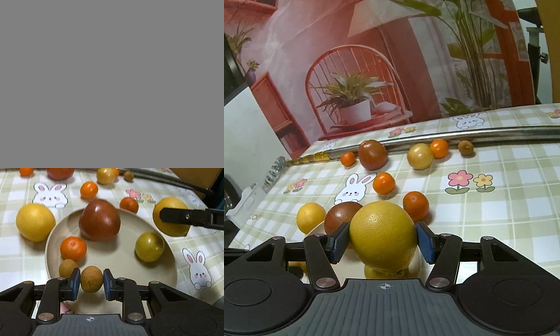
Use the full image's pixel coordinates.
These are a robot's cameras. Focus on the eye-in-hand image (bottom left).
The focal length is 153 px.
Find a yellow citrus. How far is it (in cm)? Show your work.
Location: (35, 222)
Endpoints: (24, 238), (44, 205)
Apparent size = √((44 − 24)² + (238 − 205)²) = 39 px
Real size ≈ 5.2 cm
Depth = focal length × real size ÷ apparent size = 153 × 5.2 ÷ 39 = 20.4 cm
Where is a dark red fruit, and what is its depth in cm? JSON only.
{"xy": [99, 219], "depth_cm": 19.7}
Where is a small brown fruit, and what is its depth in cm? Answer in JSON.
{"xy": [91, 279], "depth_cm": 14.1}
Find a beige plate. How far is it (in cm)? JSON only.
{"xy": [168, 273], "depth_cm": 21.0}
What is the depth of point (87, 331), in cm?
5.4
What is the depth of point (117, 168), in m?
0.389
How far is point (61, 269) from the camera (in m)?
0.171
